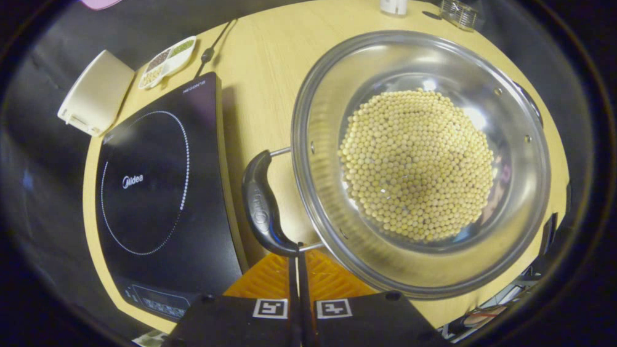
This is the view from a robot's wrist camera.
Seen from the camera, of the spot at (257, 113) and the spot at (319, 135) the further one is the spot at (257, 113).
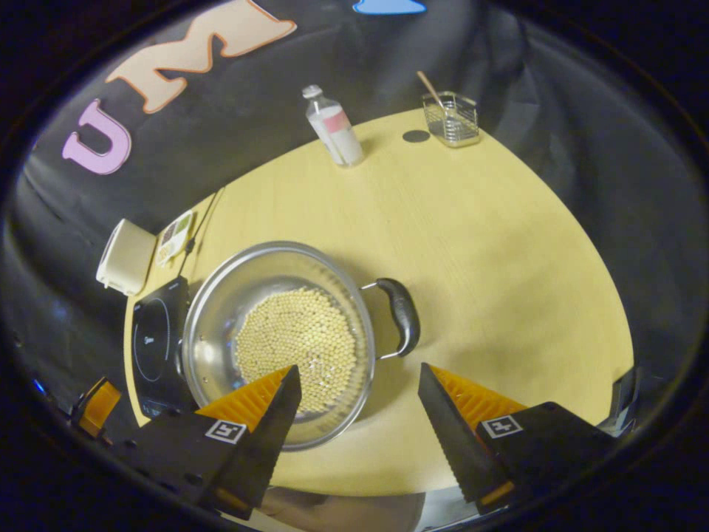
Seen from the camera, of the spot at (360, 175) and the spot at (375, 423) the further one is the spot at (360, 175).
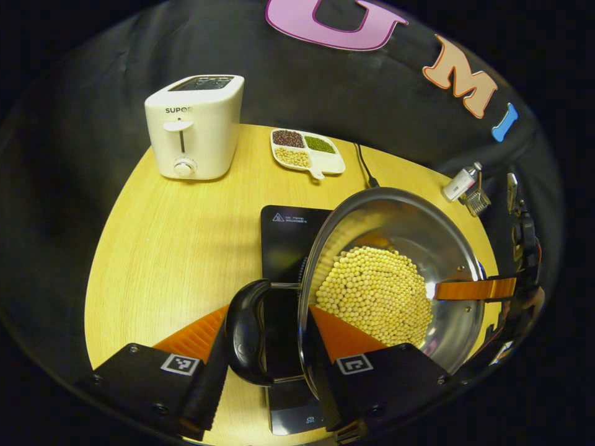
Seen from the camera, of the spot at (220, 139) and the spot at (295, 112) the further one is the spot at (295, 112).
